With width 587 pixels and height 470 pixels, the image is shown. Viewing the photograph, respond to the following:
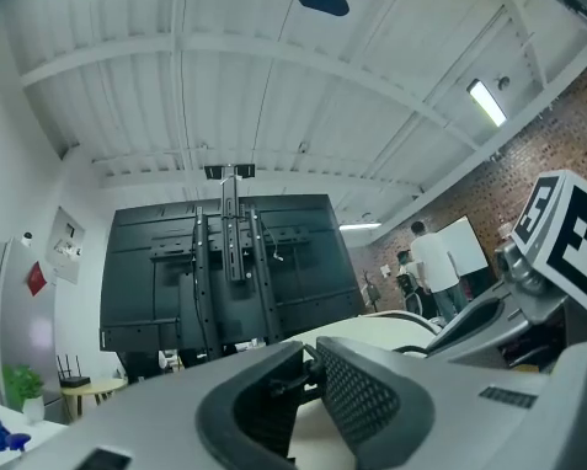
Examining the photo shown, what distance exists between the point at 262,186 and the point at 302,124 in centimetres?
114.6

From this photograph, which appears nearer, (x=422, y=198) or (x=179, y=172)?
(x=179, y=172)

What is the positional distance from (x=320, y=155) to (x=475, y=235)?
284.9cm

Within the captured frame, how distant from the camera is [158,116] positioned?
154.9cm

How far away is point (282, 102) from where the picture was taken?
179.2 centimetres

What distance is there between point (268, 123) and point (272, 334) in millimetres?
2177

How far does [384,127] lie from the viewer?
2268 mm

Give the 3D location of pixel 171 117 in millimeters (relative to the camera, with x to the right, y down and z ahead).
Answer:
(-1290, -1230, 1620)

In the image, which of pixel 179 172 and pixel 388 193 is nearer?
pixel 179 172

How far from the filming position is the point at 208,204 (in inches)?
37.03

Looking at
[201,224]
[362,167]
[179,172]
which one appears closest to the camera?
[201,224]

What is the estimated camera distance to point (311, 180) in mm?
2897

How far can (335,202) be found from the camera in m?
3.835

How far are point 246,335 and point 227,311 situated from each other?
0.119 m

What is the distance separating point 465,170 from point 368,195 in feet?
7.081

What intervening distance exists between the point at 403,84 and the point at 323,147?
1315mm

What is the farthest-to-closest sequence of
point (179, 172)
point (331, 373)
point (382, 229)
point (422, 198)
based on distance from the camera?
point (382, 229) → point (422, 198) → point (179, 172) → point (331, 373)

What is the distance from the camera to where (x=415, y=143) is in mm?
2578

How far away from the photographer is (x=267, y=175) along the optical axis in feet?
8.769

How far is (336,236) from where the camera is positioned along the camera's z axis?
99.7 cm

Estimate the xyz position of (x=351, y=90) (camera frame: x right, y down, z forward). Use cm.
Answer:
(60.6, -162.7, 173.2)

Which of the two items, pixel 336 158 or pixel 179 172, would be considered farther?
pixel 336 158

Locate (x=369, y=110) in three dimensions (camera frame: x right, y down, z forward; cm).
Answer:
(92.5, -159.4, 199.5)
